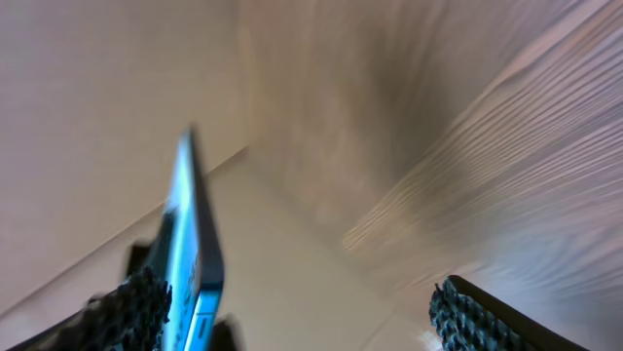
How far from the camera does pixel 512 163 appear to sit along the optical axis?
0.32 meters

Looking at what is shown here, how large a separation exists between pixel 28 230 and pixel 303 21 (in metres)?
0.59

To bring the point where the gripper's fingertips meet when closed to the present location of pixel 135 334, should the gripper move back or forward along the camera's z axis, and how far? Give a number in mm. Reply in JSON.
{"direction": "back", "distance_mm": 20}

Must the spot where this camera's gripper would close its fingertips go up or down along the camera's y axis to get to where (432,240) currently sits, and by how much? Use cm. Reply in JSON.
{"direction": "down", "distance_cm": 7.3}

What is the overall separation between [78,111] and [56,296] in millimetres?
653

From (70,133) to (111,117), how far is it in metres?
0.06

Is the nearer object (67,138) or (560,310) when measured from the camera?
(560,310)

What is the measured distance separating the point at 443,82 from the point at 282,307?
0.75 m

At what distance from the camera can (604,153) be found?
0.823 ft

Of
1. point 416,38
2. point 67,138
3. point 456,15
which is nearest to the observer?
point 456,15

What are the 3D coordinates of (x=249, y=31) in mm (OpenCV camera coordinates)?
(-97, -233, 515)

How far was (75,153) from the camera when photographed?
1.627 feet

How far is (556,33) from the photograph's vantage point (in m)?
0.22

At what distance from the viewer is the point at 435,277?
58.9 centimetres

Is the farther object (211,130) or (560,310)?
(211,130)

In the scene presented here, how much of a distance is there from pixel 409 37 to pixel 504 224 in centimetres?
24.9

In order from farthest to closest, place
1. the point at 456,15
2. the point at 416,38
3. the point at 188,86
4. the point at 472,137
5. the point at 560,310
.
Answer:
the point at 188,86 > the point at 560,310 > the point at 472,137 > the point at 416,38 > the point at 456,15

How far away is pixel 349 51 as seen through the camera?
1.253ft

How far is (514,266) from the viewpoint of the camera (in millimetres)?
413

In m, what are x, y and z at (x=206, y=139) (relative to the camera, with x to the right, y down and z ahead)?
(-0.239, -0.080, 0.740)

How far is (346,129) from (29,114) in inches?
16.70

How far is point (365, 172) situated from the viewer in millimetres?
531

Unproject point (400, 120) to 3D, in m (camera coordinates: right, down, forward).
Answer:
(0.114, -0.067, 0.394)

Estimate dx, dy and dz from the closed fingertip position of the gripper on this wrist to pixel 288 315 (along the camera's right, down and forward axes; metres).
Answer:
(-0.055, 0.354, 0.773)

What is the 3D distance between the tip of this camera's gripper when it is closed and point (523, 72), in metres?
0.27

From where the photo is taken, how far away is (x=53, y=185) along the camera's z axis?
51.4 cm

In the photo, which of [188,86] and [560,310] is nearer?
[560,310]
